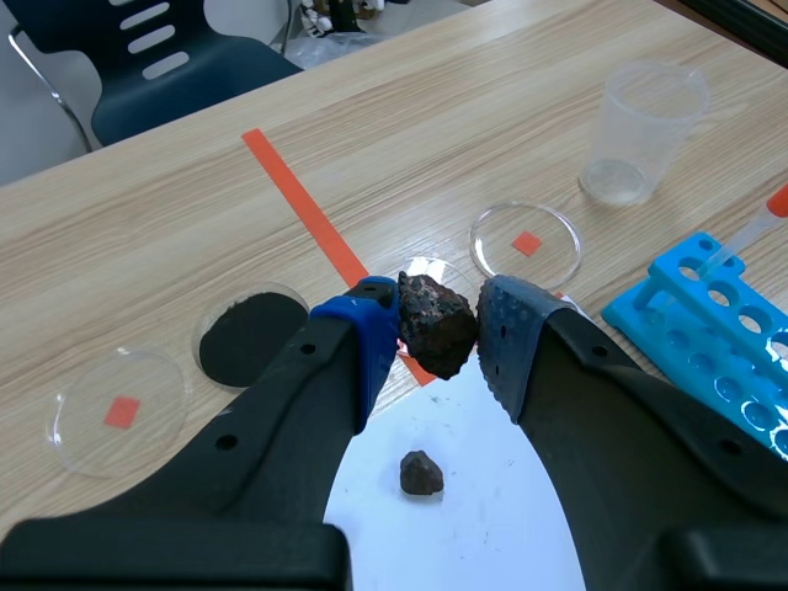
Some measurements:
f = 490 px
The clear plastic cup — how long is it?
About 4.4 inches.

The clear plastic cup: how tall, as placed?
About 3.7 inches.

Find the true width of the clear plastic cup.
About 2.5 inches.

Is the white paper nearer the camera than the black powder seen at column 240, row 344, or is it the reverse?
The white paper.

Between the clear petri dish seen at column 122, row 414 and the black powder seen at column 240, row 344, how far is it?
About 3.6 inches.

